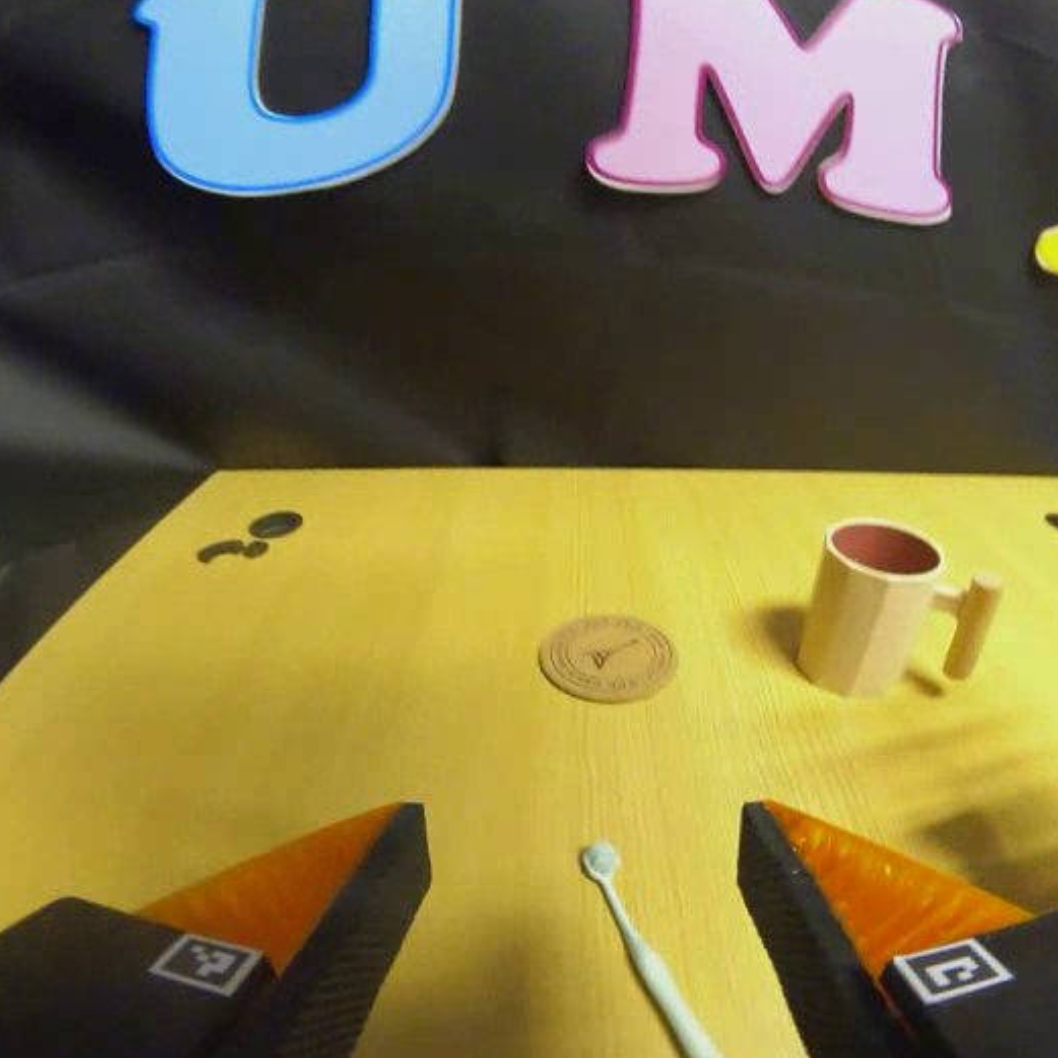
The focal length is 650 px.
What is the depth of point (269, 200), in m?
0.450
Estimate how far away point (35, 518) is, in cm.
54.4
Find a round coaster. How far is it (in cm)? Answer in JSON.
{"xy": [608, 656], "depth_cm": 43.3}
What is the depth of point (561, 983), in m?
0.217
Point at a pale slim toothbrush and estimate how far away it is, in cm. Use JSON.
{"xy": [600, 860], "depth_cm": 27.8}
